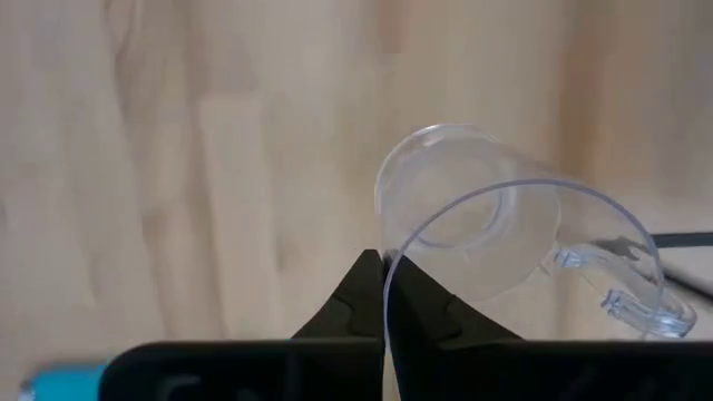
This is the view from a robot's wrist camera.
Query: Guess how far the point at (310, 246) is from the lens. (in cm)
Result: 25
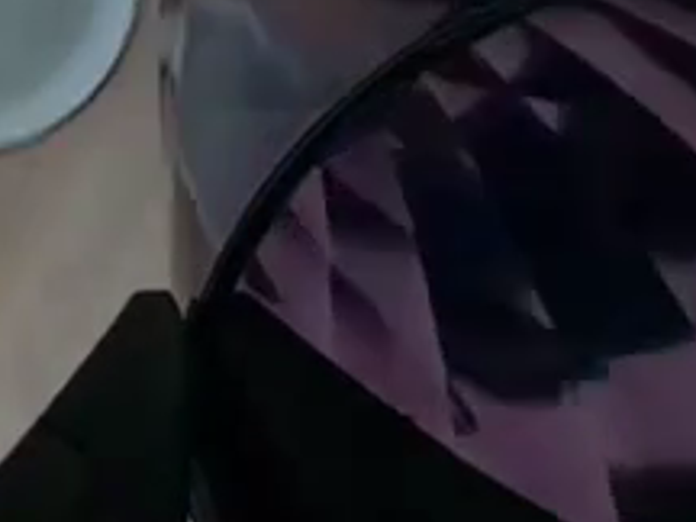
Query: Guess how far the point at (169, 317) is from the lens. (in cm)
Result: 10
